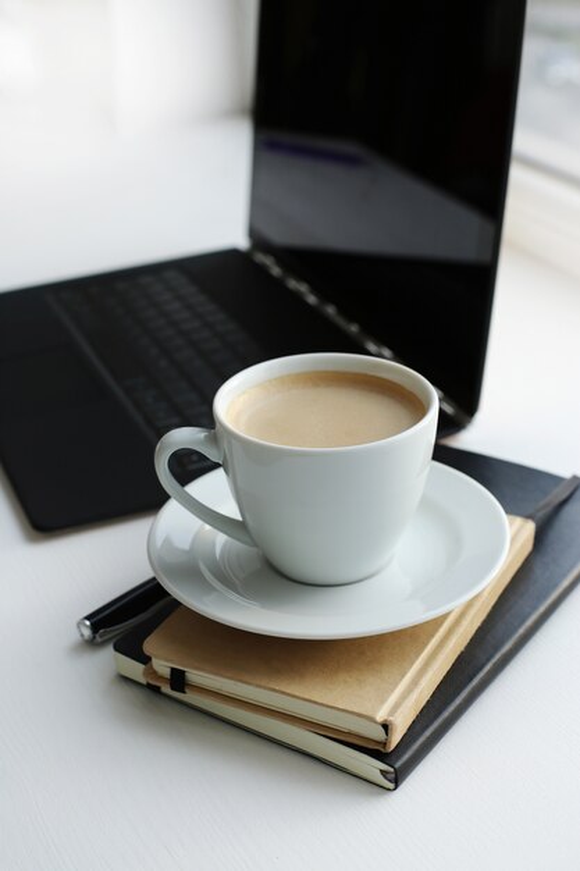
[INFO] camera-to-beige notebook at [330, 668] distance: 62 cm
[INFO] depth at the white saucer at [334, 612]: 63 cm
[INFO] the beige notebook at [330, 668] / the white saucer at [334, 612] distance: 2 cm
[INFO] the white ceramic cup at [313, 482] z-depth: 61 cm
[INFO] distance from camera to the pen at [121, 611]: 68 cm
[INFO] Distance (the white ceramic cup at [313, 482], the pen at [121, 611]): 12 cm
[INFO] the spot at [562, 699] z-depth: 64 cm
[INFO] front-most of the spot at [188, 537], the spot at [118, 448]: The spot at [188, 537]
